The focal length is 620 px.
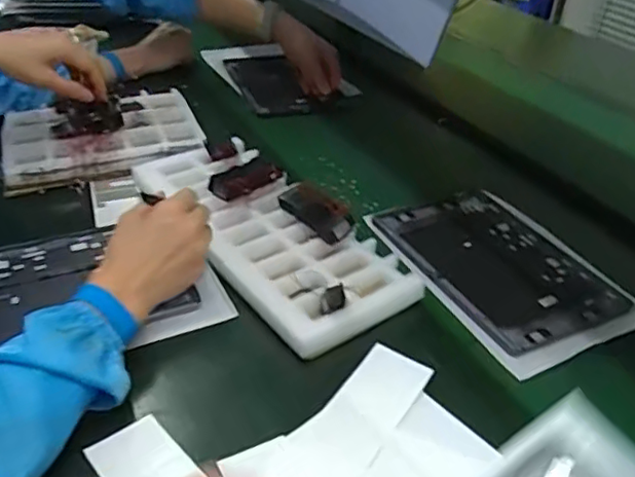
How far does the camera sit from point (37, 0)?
1.250 metres

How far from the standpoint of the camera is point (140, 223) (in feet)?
1.862

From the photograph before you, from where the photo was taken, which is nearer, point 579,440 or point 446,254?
point 579,440

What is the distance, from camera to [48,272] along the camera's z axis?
640mm

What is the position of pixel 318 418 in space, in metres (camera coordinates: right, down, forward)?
(0.000, 0.146, 0.501)

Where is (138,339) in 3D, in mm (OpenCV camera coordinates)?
(-164, 92, 566)

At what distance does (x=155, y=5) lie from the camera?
40.41 inches

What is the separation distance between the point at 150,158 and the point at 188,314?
28.6cm

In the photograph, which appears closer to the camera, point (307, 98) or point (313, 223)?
point (313, 223)

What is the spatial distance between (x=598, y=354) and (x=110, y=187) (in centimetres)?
58.2

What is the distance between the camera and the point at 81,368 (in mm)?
463

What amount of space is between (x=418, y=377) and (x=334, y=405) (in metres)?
0.078

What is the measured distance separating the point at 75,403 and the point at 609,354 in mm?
481

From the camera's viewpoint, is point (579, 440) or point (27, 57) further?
point (27, 57)

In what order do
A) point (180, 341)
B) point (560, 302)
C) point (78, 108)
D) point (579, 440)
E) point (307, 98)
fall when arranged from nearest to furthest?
point (579, 440) < point (180, 341) < point (560, 302) < point (78, 108) < point (307, 98)

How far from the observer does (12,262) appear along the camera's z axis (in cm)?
64.6

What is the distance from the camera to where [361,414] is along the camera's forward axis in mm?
503

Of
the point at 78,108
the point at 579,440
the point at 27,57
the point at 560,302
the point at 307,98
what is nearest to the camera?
the point at 579,440

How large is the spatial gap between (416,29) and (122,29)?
59.0cm

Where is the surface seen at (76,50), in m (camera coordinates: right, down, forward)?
(-0.283, -0.221, 0.729)

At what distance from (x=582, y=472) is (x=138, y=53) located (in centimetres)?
103.7

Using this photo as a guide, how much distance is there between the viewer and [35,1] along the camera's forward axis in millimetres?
1253

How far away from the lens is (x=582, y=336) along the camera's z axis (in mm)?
603
